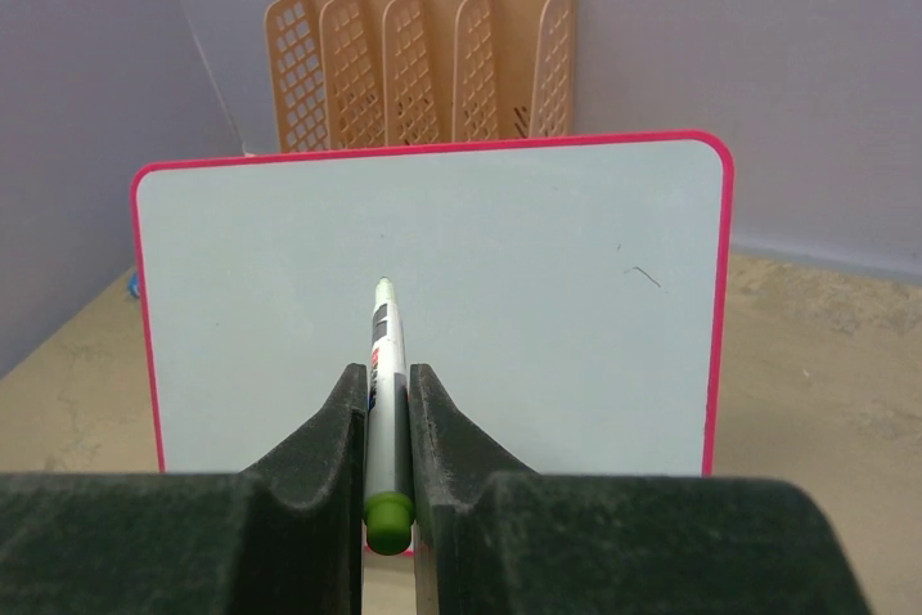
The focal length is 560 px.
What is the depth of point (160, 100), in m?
0.821
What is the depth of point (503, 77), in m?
0.610
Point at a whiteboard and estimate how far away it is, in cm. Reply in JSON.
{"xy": [547, 241], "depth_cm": 35.6}
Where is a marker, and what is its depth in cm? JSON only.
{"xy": [387, 481], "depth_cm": 10.1}
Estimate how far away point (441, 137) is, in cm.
70.1
